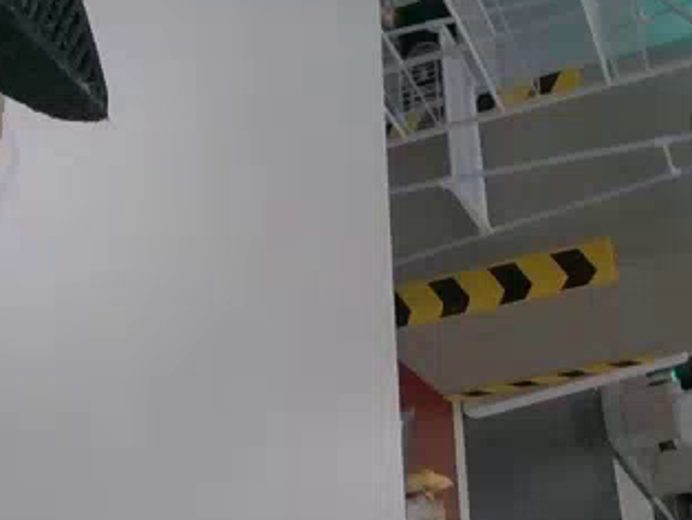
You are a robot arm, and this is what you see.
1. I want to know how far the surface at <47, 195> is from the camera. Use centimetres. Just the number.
38.5
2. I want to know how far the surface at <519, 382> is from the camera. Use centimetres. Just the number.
309.2
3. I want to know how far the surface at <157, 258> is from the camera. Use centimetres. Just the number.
44.5
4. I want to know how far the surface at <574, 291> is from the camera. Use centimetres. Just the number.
246.7
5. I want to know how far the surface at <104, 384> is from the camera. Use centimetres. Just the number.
38.5
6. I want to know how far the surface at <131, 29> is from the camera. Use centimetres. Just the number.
47.8
